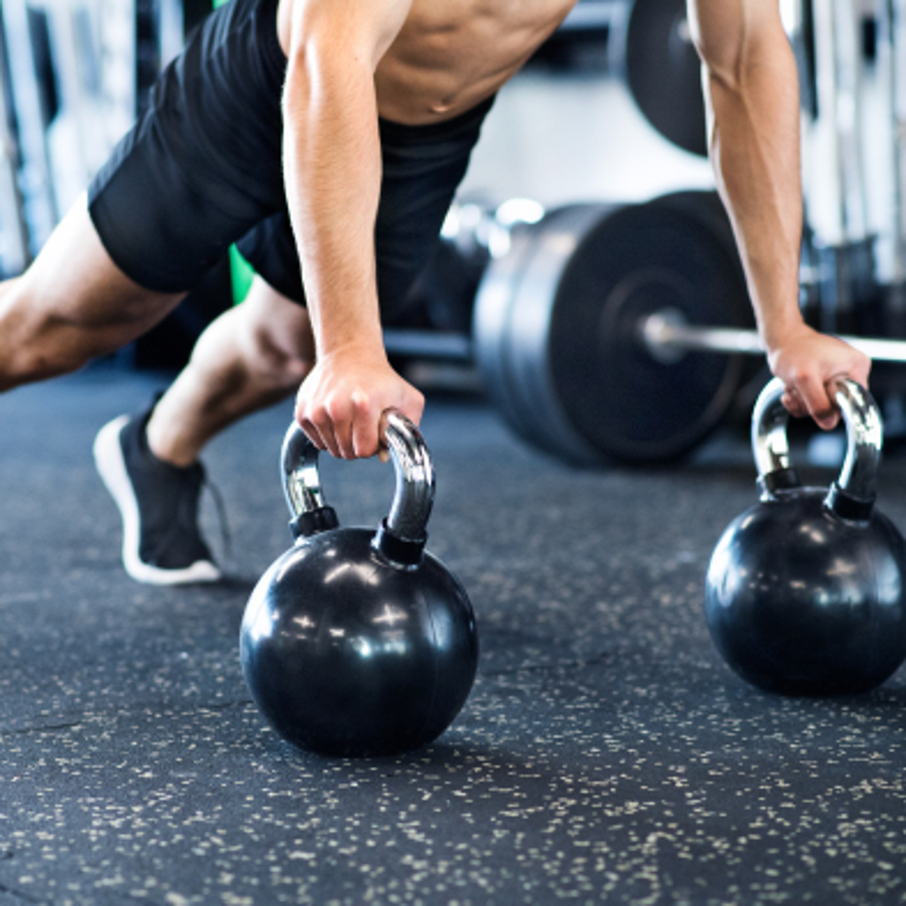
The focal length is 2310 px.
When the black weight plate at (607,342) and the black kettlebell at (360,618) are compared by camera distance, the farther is the black weight plate.
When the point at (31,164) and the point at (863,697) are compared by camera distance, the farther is the point at (31,164).
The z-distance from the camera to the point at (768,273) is 2.39 meters.
